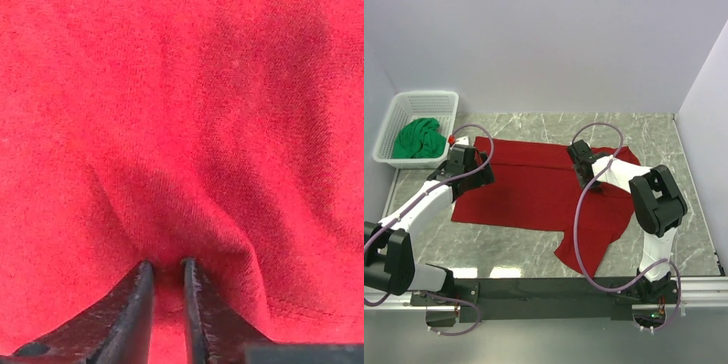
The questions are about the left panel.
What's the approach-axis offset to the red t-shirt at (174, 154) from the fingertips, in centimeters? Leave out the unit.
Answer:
2.5
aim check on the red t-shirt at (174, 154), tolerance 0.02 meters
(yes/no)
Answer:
no
